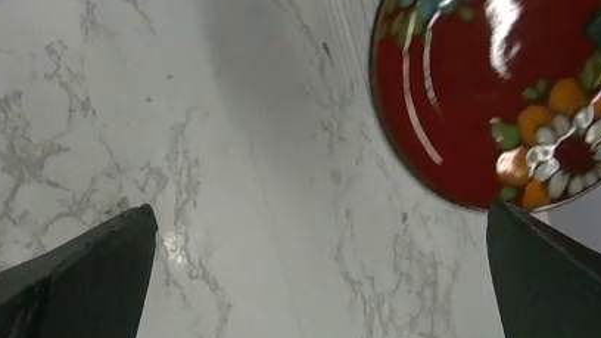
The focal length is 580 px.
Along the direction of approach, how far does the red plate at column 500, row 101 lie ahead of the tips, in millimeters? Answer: The red plate at column 500, row 101 is 116 millimeters ahead.
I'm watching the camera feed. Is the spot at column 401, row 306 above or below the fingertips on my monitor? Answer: The spot at column 401, row 306 appears below the fingertips in the picture.
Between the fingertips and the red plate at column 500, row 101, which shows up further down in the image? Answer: In the image, the fingertips appear further down.
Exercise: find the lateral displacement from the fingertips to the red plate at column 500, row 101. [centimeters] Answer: About 8.9 centimeters to the right.
